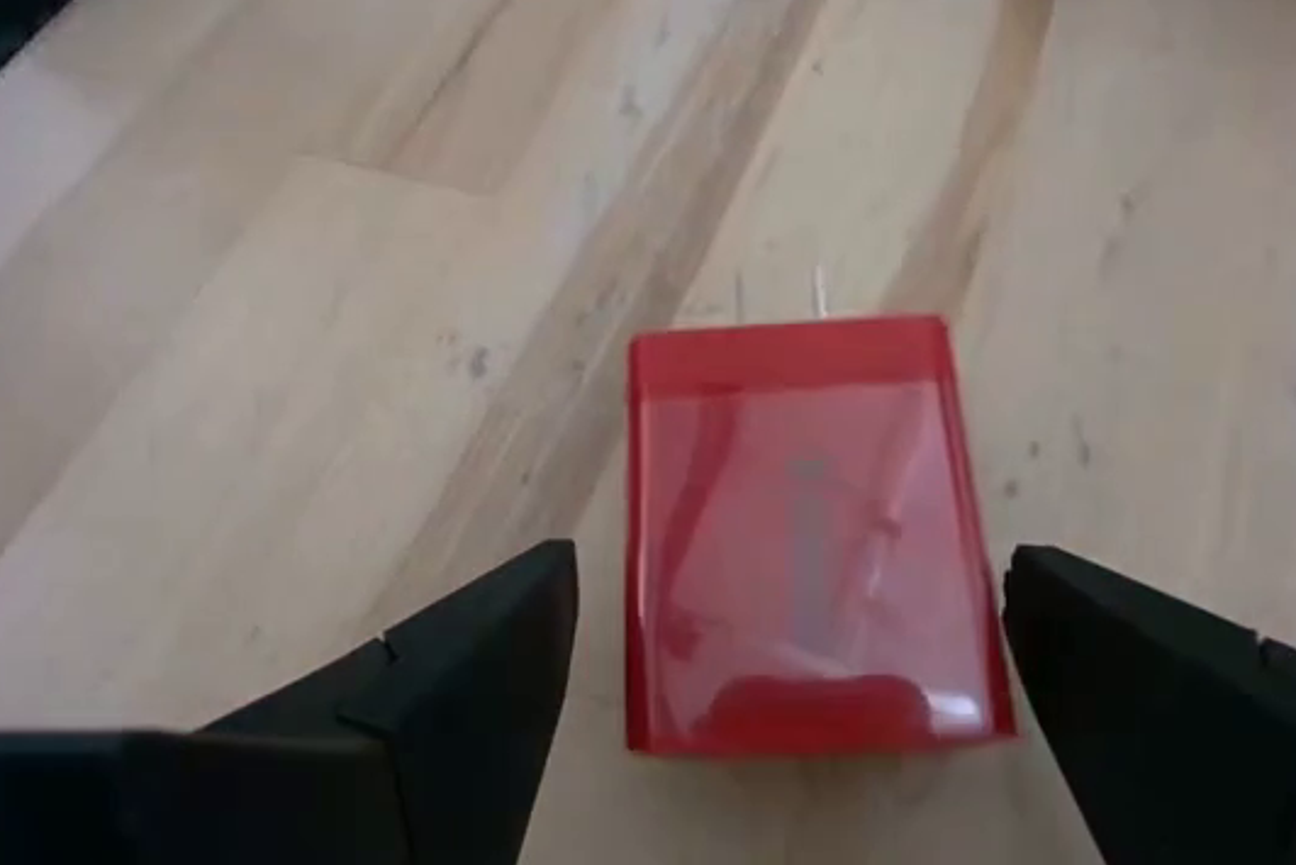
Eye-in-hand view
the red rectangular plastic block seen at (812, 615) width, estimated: 4.1 cm
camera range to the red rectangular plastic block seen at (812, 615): 8.9 cm
